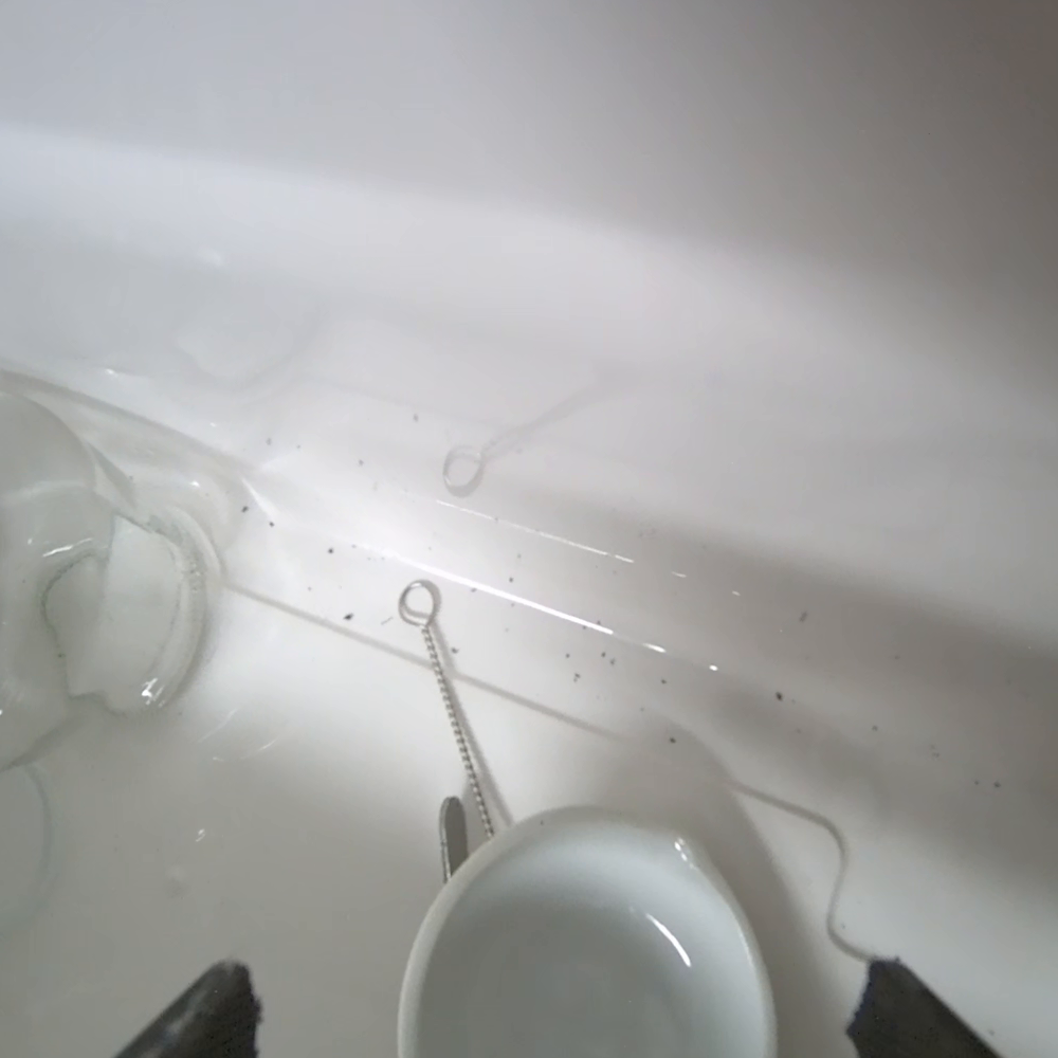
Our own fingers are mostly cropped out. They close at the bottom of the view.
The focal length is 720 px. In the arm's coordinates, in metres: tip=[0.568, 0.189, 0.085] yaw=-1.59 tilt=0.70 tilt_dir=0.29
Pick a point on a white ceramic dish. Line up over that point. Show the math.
White ceramic dish: pixel (650, 1046)
Spot straight below the gripper: (616, 923)
Error right in the picture ~ 0.006 m
Error up in the picture ~ -0.021 m
Picture right, in the arm's axes = (cos(yaw), sin(yaw)) = (cos(-1.59), sin(-1.59)) = (-0.019, -1.000)
Picture up, in the arm's axes = (-sin(yaw), cos(yaw)) = (1.000, -0.019)
Move = error right * picture right + error up * picture up = 0.006 * (-0.019, -1.000) + (-0.021) * (1.000, -0.019) = (-0.021, -0.006) m
New position = tip + move = (0.568, 0.189) + (-0.021, -0.006) = (0.547, 0.183) m
Distance to move = sqrt((-0.021)**2 + (-0.006)**2) = 0.022 m
Lined up before the move (within 0.02 m)? 0.022 >= 0.02, so no
